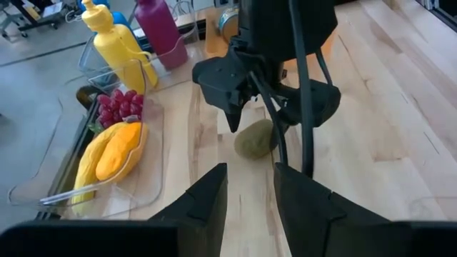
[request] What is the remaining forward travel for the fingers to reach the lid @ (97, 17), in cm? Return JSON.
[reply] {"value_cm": 34.8}
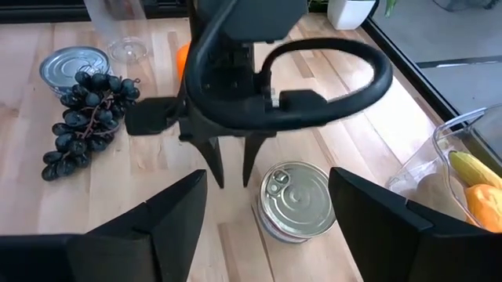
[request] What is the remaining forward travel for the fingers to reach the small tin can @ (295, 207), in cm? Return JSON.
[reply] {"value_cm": 13.0}
